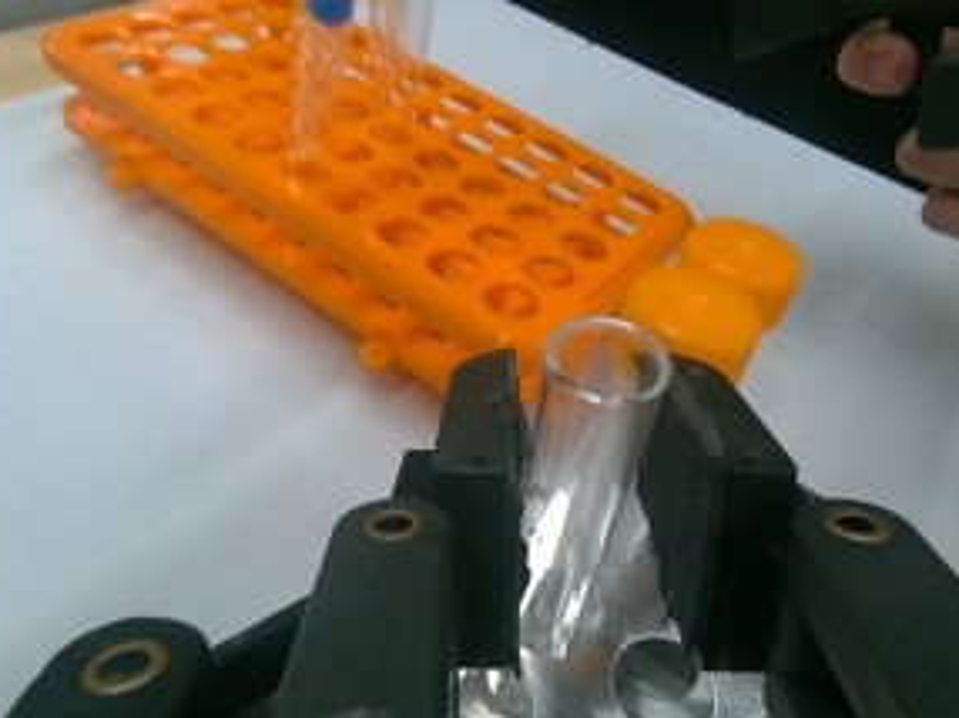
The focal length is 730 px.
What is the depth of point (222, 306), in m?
0.270
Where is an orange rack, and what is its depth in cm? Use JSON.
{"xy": [454, 226], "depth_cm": 24.9}
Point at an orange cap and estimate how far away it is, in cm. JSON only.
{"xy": [729, 246], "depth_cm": 12.4}
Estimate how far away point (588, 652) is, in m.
0.113
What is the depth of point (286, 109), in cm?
27.8
